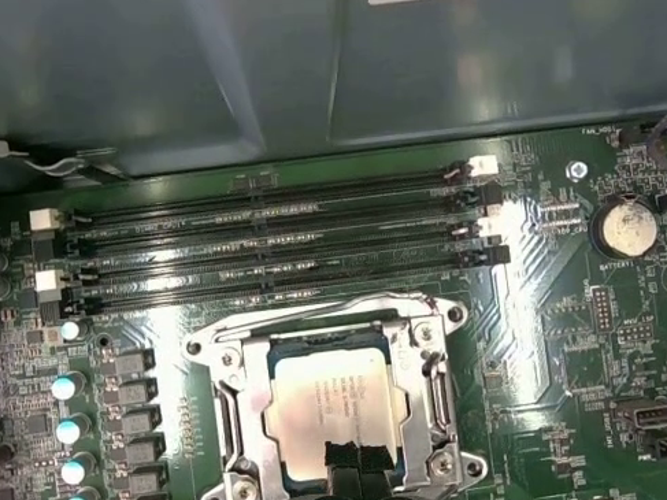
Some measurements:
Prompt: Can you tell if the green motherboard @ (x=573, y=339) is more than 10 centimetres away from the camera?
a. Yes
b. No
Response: a. Yes

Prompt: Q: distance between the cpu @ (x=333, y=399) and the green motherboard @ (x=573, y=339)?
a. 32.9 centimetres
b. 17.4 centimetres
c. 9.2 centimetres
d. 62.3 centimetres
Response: c. 9.2 centimetres

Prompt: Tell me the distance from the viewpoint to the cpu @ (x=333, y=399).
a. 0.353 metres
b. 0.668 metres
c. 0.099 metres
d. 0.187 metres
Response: d. 0.187 metres

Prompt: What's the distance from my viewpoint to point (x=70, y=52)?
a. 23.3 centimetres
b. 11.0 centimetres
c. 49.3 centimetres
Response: b. 11.0 centimetres

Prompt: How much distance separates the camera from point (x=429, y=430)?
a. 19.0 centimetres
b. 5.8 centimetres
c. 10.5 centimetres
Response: a. 19.0 centimetres

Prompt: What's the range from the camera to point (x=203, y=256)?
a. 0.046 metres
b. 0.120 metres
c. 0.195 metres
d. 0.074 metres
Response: c. 0.195 metres

